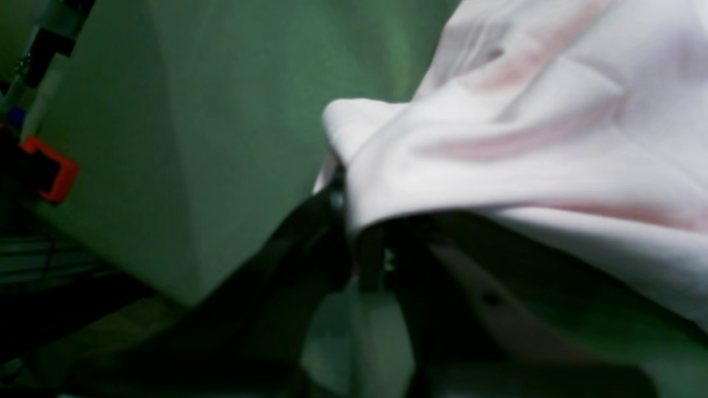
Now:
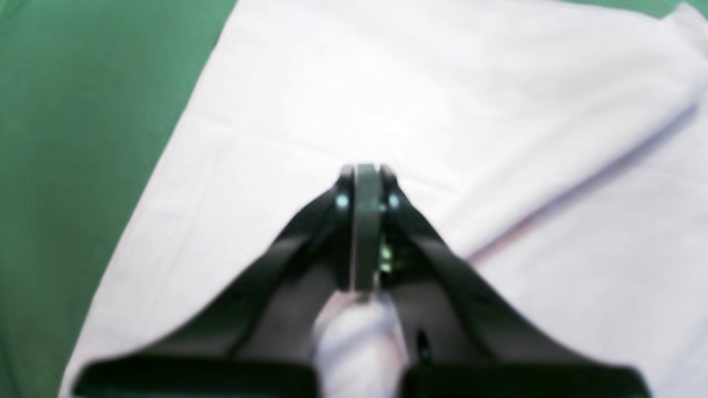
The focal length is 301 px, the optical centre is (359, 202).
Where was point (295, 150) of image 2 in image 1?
out of view
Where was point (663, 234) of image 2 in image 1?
out of view
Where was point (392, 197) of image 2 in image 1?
moved
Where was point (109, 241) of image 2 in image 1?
out of view
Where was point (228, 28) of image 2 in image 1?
out of view
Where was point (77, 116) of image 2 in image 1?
out of view
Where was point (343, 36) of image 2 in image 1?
out of view
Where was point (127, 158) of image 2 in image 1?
out of view
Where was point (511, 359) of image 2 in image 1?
on the gripper
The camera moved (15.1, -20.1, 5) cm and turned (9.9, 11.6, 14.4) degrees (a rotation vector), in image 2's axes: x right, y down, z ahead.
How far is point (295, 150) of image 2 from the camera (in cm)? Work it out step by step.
Same point in image 1: out of view, so can't triangulate
Depth by eye: about 16.3 cm
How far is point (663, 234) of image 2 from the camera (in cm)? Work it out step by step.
Same point in image 1: out of view, so can't triangulate
Depth by eye: about 14.2 cm
